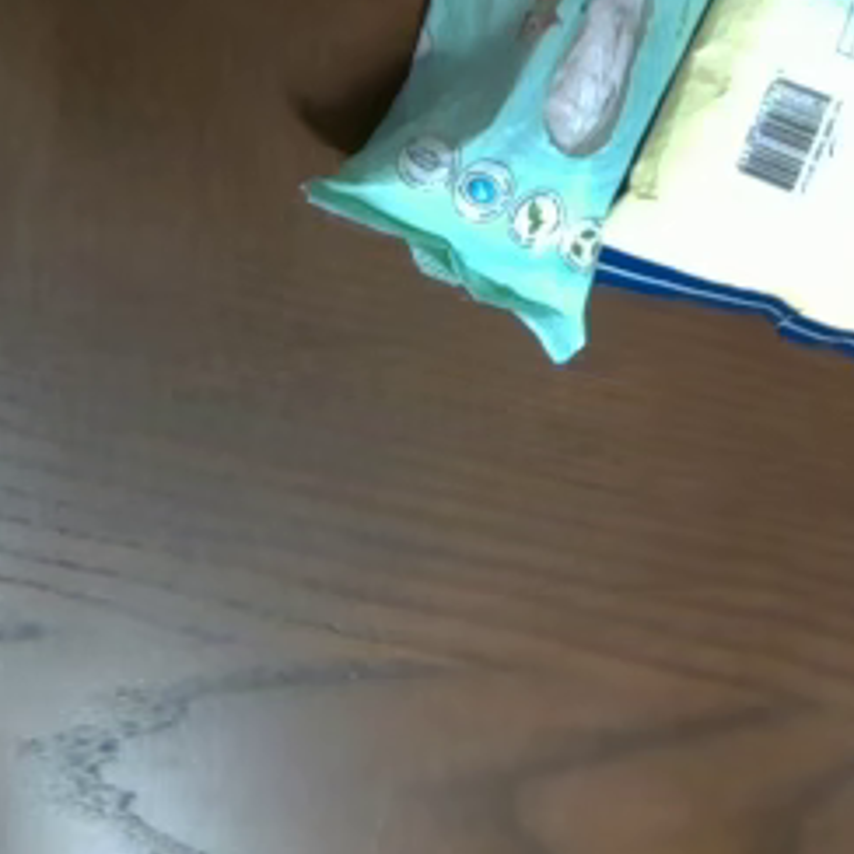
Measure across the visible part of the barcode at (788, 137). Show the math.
Actual size ≈ 2.4 cm
Endpoints: (768, 184), (810, 87)
Size in the image = √((810 - 768)² + (184 - 87)²) = 106 px
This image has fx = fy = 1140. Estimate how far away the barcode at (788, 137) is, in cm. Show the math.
Depth = focal length · actual size / size in the image = 1140 · 2.4 / 106 = 25.8 cm
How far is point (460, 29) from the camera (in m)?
0.264
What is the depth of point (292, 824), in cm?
30.0
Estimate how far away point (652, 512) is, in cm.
31.6
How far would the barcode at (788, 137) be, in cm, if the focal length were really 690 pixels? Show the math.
Depth = focal length · actual size / size in the image = 690 · 2.4 / 106 = 15.6 cm
